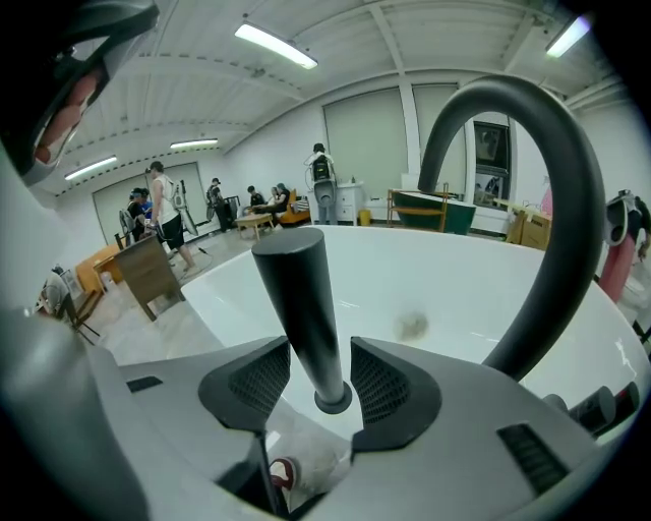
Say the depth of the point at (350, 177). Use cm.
around 277.6 cm

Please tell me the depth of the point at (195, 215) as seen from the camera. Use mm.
around 3885 mm

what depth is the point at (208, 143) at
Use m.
around 3.203 m

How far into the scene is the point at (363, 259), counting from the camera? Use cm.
around 69.1 cm

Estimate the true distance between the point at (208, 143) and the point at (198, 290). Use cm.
around 540.6 cm

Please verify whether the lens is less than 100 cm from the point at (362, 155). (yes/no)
no

